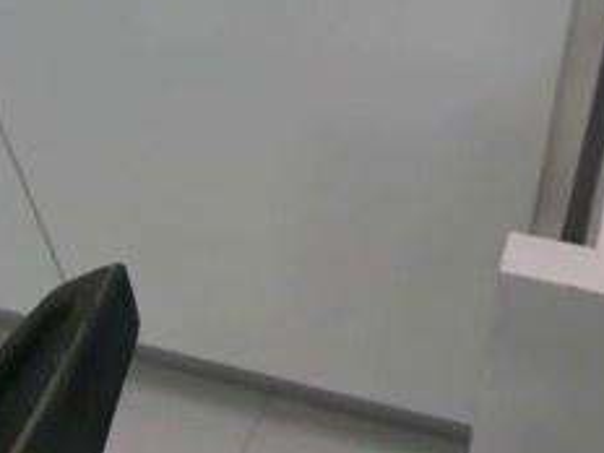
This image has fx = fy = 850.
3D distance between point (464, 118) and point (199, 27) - 15.0 cm
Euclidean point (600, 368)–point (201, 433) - 55.8 cm
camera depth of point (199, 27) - 47.2 cm
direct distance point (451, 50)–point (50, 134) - 27.7 cm
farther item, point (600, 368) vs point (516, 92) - Point (516, 92)
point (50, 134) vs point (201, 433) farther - Point (201, 433)
